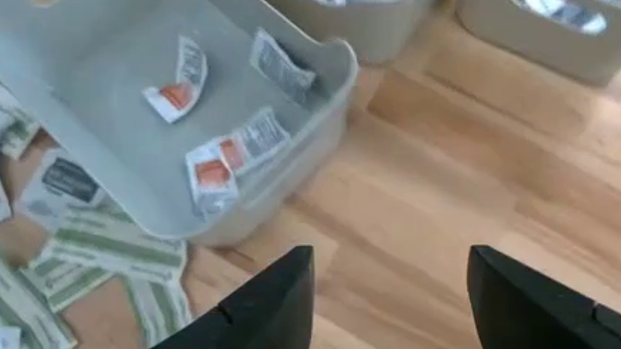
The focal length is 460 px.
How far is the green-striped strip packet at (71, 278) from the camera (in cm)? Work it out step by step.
Real size: about 2.9 cm
Opposite edges: (58, 258), (83, 296)
Apparent size = sqrt((83 - 58)^2 + (296 - 258)^2) = 45 px
Distance = focal length * real size / apparent size = 460 * 2.9 / 45 = 29.6 cm
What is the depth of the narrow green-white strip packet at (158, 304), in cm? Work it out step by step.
Real size: about 3.1 cm
Opposite edges: (136, 312), (186, 295)
Apparent size = sqrt((186 - 136)^2 + (312 - 295)^2) = 53 px
Distance = focal length * real size / apparent size = 460 * 3.1 / 53 = 26.9 cm
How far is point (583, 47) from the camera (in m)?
0.290
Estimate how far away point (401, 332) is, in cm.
27.5
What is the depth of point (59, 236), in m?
0.287
